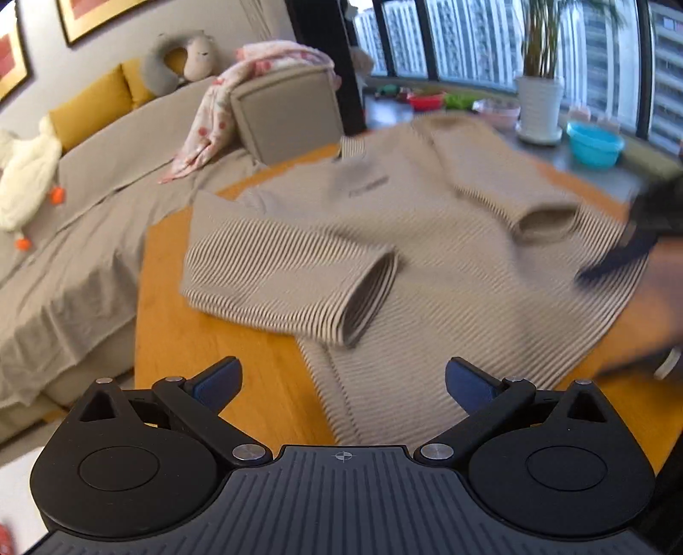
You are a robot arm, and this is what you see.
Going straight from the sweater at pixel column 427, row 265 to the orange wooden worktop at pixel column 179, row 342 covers 214 millimeters.
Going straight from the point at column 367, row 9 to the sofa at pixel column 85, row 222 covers 3000 millimeters.
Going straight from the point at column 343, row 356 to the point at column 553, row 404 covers 143 millimeters.
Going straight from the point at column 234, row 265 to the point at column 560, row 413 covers 237 millimeters.
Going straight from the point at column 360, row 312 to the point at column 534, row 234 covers 168 millimeters.
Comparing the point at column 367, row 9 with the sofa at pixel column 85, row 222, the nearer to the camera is the sofa at pixel column 85, row 222.
